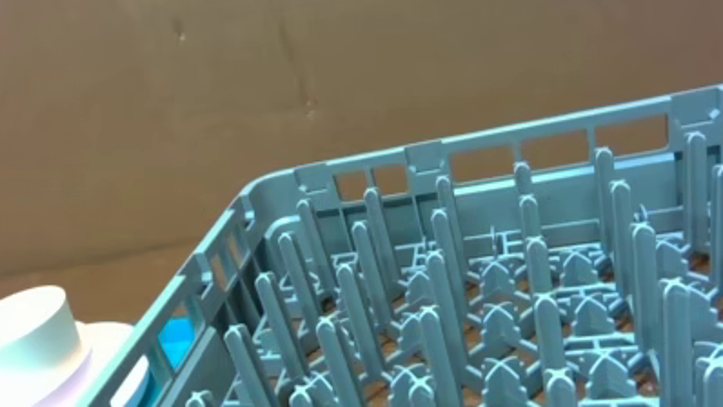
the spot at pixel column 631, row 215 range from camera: 349 mm
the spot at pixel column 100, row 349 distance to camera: 416 mm
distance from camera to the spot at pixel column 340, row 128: 600 mm
